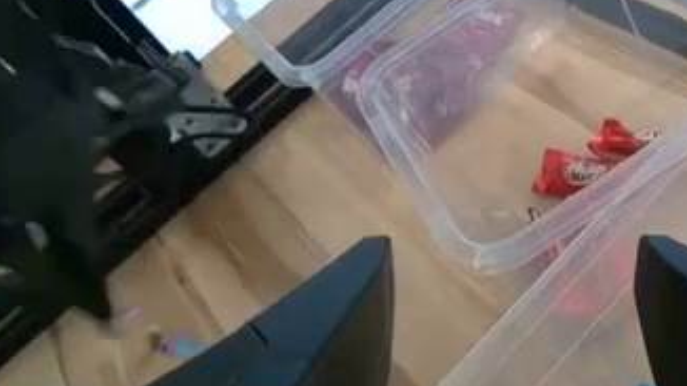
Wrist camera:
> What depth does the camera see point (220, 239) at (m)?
0.646
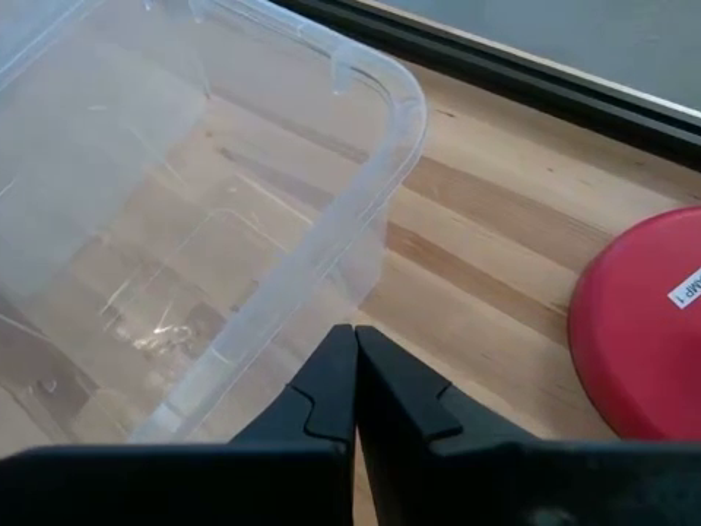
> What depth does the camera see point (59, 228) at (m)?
0.354
